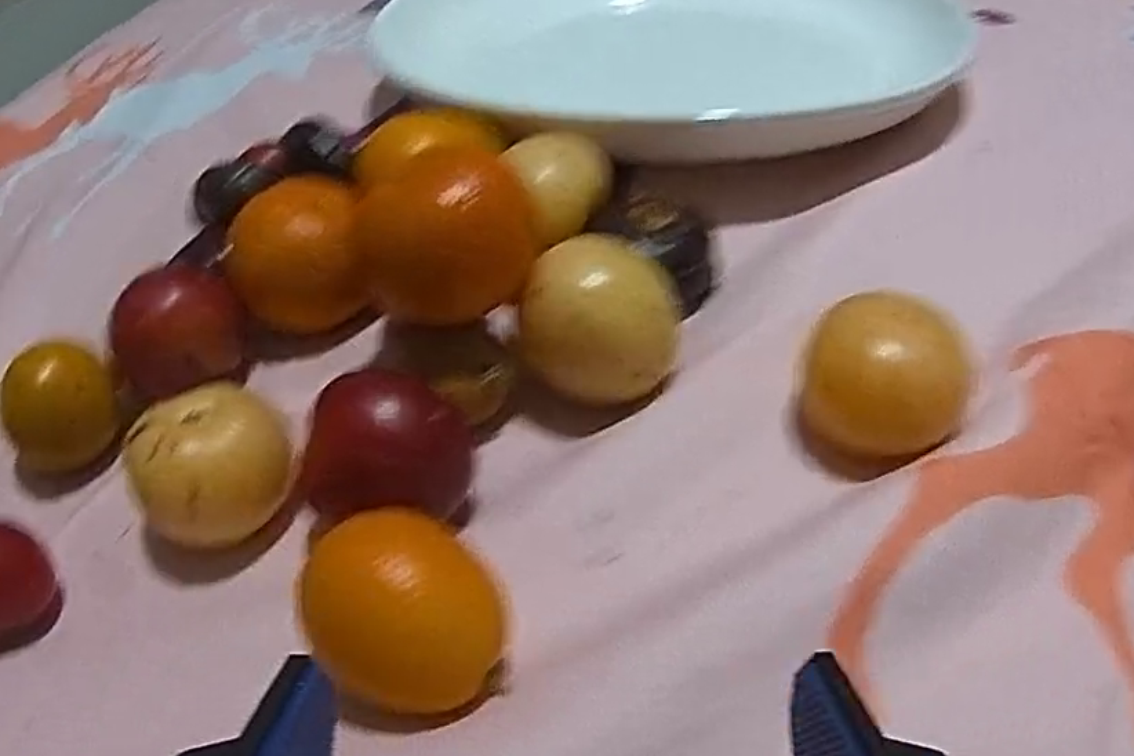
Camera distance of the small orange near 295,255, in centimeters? 21.9
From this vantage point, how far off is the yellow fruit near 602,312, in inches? 7.5
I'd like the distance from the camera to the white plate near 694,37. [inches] 13.9
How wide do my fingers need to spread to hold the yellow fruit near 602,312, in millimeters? 38
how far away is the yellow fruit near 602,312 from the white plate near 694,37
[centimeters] 23.2
